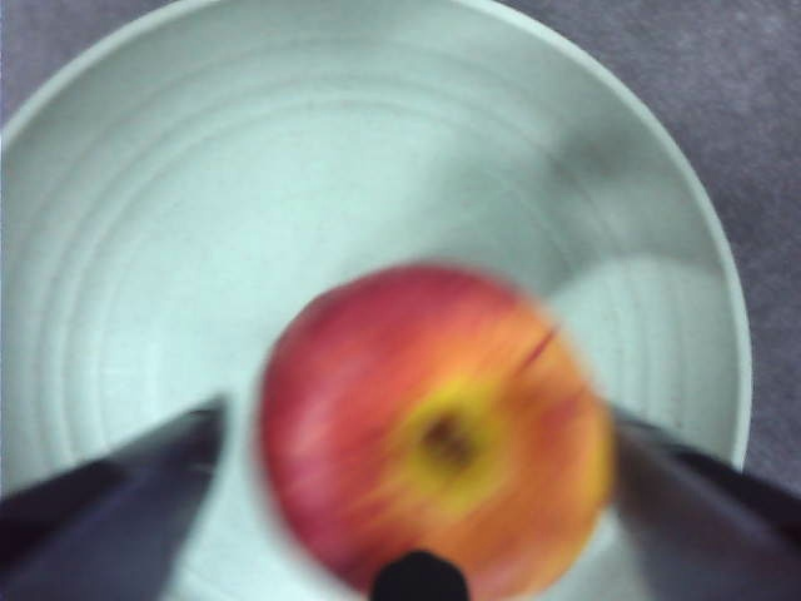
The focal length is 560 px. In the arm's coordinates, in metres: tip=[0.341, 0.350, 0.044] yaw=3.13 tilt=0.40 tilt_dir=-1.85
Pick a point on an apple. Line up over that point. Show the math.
Apple: at (434, 422)
Going straight down, the gripper lands at: (410, 407)
Error right in the picture ≈ 0.000 m
Error up in the picture ≈ 0.005 m, after correcting for the viewing angle (in raw pixels, the point is below the landing spot)
Picture right, in the arm's axes = (cos(yaw), sin(yaw)) = (cos(3.13), sin(3.13)) = (-1.000, 0.012)
Picture up, in the arm's axes = (-sin(yaw), cos(yaw)) = (-0.012, -1.000)
Move = error right × picture right + error up × picture up = 0.000 × (-1.000, 0.012) + 0.005 × (-0.012, -1.000) = (0.000, -0.005) m
New position = tip + move = (0.341, 0.350) + (0.000, -0.005) = (0.341, 0.345) m
Distance to move = √(0.000² + (-0.005)²) = 0.005 m
Lined up to begin with (within 0.02 m)? 0.005 < 0.02, so yes
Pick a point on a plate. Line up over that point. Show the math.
Plate: at (240, 155)
Going straight down, the gripper lands at: (410, 407)
Error right in the picture ≈ -0.044 m
Error up in the picture ≈ 0.064 m
Picture right, in the arm's axes = (cos(yaw), sin(yaw)) = (cos(3.13), sin(3.13)) = (-1.000, 0.012)
Picture up, in the arm's axes = (-sin(yaw), cos(yaw)) = (-0.012, -1.000)
Move = error right × picture right + error up × picture up = -0.044 × (-1.000, 0.012) + 0.064 × (-0.012, -1.000) = (0.043, -0.065) m
New position = tip + move = (0.341, 0.350) + (0.043, -0.065) = (0.384, 0.285) m
Distance to move = √(0.043² + (-0.065)²) = 0.078 m
Lined up to begin with (within 0.02 m)? 0.078 ≥ 0.02, so no
